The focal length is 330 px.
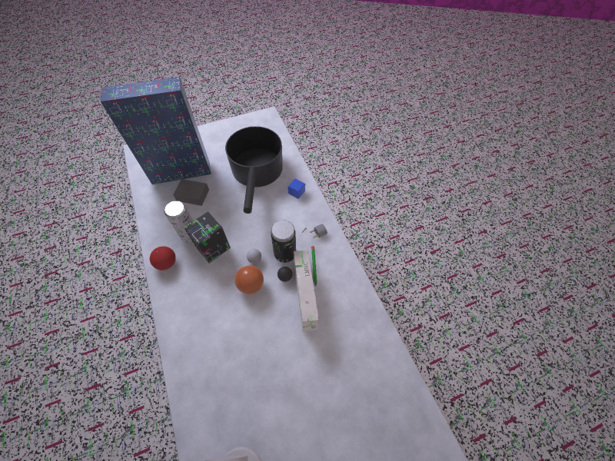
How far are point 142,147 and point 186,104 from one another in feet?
0.61

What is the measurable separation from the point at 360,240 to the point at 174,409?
4.294 ft

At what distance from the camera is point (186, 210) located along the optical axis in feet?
2.72

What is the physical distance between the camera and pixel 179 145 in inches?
36.30

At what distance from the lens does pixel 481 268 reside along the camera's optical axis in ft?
5.76

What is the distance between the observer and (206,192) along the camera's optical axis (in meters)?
1.00

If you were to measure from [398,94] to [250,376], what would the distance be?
2365 mm

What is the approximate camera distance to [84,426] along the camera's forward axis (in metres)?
1.36

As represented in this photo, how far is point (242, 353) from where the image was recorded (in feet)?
2.53

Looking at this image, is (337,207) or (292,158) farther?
(337,207)

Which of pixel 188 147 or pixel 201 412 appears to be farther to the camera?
pixel 188 147

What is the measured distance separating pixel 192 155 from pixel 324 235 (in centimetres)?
45.3

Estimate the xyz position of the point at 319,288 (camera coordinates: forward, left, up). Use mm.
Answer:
(856, -31, -152)

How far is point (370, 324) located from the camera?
81.0cm

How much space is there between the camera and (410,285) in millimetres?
1700

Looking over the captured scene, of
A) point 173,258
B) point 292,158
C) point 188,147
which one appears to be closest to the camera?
point 173,258

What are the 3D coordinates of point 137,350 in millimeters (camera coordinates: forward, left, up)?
(1515, 785, -557)

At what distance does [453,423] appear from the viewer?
1384 millimetres

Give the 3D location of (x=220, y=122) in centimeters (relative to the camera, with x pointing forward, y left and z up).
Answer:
(117.2, 31.3, 38.7)

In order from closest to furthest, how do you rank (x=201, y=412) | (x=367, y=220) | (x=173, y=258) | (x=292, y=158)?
1. (x=201, y=412)
2. (x=173, y=258)
3. (x=292, y=158)
4. (x=367, y=220)

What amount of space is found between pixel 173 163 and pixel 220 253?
31.8 centimetres

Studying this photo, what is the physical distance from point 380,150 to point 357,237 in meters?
0.70

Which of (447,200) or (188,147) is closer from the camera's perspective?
(188,147)
